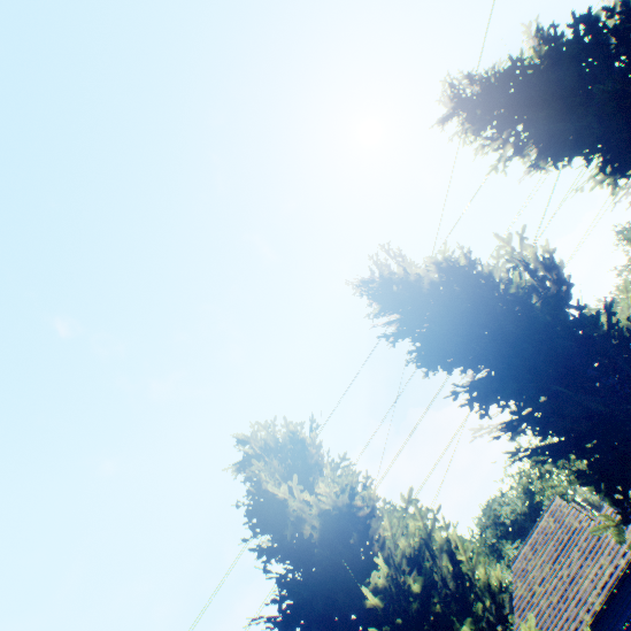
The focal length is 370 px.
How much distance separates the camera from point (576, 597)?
66.3 ft

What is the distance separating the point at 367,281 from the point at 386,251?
89 cm

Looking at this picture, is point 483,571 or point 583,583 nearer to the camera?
point 483,571

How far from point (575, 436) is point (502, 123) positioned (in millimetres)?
6995

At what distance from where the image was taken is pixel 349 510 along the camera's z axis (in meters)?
7.17

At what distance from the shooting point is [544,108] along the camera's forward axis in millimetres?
8759

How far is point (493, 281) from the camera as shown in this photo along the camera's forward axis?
7.00m

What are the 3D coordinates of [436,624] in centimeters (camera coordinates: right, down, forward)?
(190, 487, 576)

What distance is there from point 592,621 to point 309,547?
21.3m

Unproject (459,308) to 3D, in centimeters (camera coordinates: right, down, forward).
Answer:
(286, -13, 737)

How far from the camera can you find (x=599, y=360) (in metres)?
5.96

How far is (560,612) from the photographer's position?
807 inches

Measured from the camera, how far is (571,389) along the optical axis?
624 cm

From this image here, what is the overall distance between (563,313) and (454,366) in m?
2.11

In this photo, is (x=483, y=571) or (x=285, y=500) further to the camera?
(x=285, y=500)

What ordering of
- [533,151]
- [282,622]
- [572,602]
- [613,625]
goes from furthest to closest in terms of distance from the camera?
[572,602]
[613,625]
[533,151]
[282,622]

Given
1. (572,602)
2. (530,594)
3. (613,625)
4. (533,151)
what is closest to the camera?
(533,151)

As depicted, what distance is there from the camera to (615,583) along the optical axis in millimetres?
18891

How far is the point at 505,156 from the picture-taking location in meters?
9.31

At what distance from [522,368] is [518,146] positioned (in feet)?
21.1

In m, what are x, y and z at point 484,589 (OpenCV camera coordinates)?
(2.82, 4.57, 6.12)

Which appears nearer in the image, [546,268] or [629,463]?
[629,463]

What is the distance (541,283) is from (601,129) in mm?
3467
